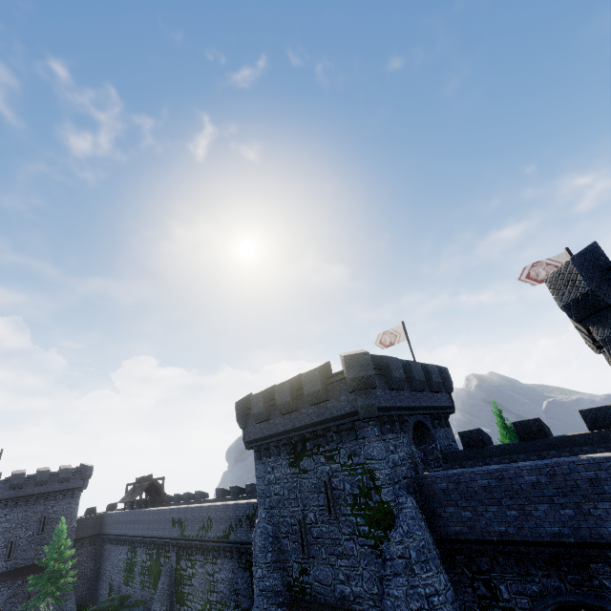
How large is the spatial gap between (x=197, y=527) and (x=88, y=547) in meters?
31.2

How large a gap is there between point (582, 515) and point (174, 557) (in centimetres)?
3515

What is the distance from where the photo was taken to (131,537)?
38000mm

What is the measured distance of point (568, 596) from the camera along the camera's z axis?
1120 cm

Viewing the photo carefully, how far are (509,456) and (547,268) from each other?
11.2 meters

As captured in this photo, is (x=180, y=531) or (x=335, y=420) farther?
(x=180, y=531)

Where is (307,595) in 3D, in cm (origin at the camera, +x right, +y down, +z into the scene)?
(12, 1457, 1537)

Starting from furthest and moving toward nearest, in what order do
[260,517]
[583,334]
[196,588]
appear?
1. [196,588]
2. [260,517]
3. [583,334]

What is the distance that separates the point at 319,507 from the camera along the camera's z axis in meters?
16.0

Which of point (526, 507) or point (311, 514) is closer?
point (526, 507)

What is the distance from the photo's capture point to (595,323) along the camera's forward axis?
32.1ft

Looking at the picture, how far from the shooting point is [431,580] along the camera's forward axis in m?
12.1

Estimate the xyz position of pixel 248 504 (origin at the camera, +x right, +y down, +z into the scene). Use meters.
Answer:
(-4.42, 15.49, 23.78)

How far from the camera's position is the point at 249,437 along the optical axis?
2058 centimetres

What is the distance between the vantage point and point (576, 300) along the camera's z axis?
10000 millimetres

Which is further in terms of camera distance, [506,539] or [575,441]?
[575,441]

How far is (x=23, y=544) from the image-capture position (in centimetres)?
3869

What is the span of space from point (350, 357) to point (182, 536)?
27.9 meters

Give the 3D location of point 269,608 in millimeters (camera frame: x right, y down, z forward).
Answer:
(-1891, 16015, 16141)

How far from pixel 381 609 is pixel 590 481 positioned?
9696mm

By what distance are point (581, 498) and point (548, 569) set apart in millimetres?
3156

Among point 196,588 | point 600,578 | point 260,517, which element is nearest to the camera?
point 600,578

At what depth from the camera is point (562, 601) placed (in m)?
11.2
